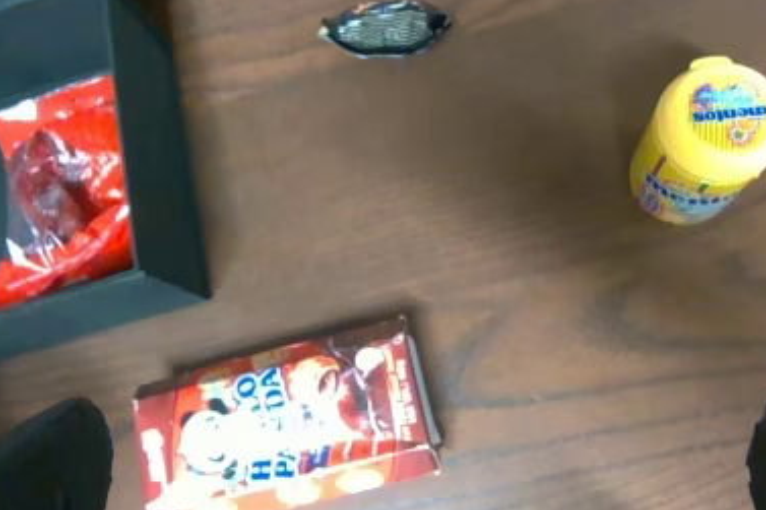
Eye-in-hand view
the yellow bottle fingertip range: 24.5 centimeters
